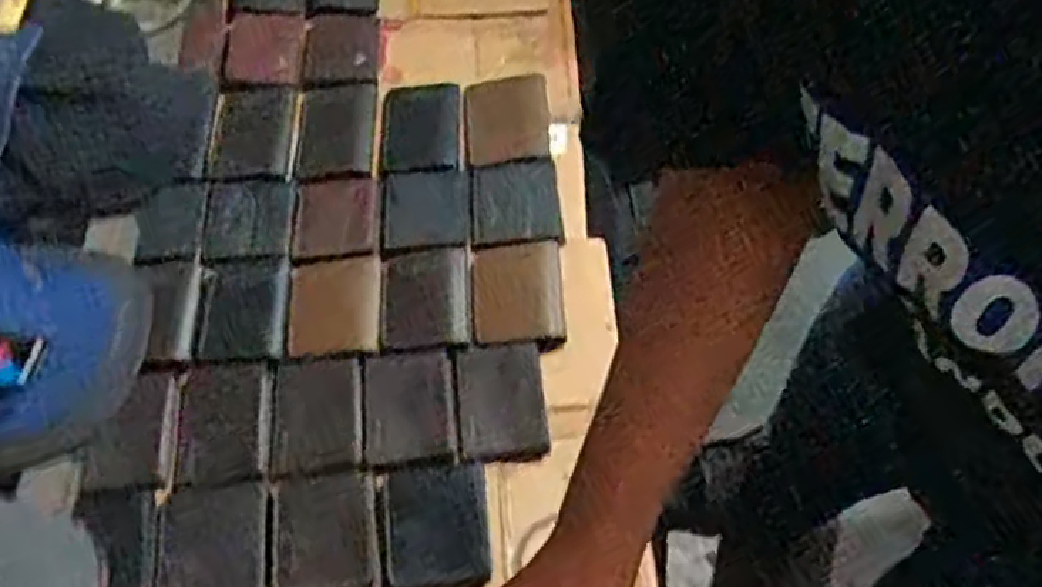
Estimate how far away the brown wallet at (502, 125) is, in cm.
108.9
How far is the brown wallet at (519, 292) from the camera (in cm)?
95.4
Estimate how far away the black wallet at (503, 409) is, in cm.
89.0
